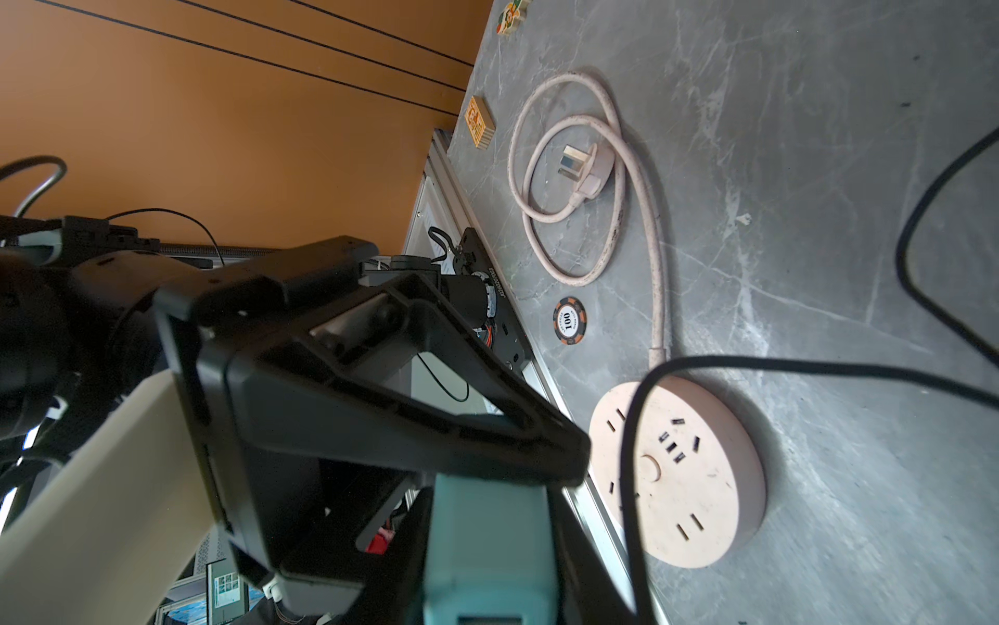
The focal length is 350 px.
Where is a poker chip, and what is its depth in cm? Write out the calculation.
Pixel: (570, 313)
Edges: (570, 297), (570, 344)
Span in the image = 344 − 297 = 47 px
Actual span ≈ 4.0 cm
Distance from the camera = focal length × actual span / span in the image = 350 × 4.0 / 47 = 29.8 cm
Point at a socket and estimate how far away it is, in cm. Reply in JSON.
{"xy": [699, 480], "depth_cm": 19.2}
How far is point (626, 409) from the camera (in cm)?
23.3
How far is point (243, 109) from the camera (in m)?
0.476
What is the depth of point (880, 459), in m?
0.153
